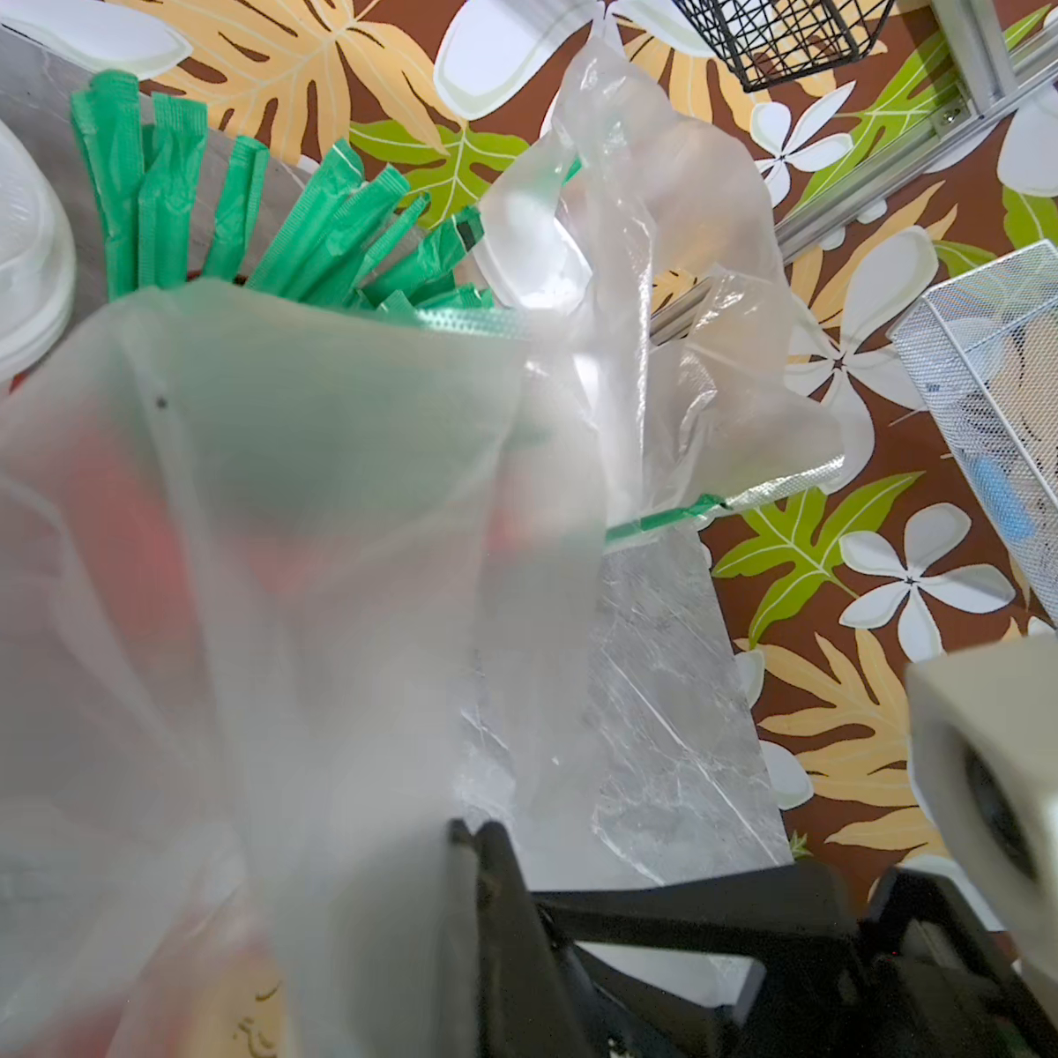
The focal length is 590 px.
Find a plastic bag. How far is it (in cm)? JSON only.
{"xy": [706, 428], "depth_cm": 28.2}
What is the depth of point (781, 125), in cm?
56.9
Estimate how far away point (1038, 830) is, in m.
0.067
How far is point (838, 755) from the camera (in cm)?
63.4
